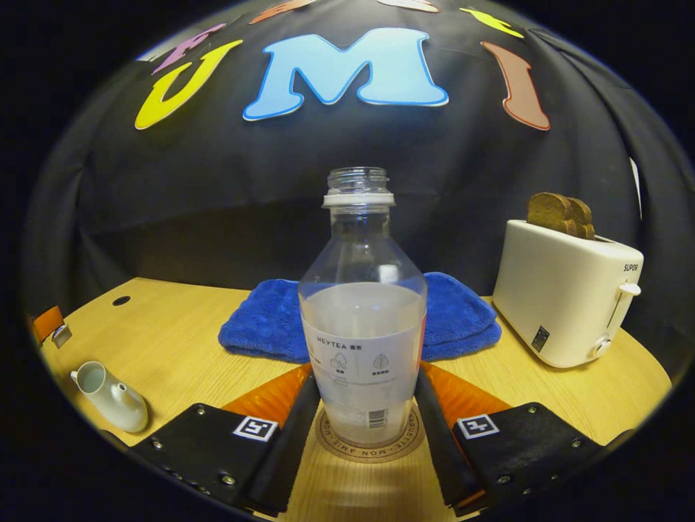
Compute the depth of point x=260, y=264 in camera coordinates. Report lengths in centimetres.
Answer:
approximately 39.3 centimetres
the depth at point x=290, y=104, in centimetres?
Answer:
approximately 29.2 centimetres
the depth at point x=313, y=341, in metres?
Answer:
approximately 0.094 metres
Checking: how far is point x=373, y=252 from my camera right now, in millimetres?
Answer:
approximately 93 millimetres
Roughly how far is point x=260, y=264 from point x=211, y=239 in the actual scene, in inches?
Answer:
approximately 4.5 inches
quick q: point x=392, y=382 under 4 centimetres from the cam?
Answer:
no
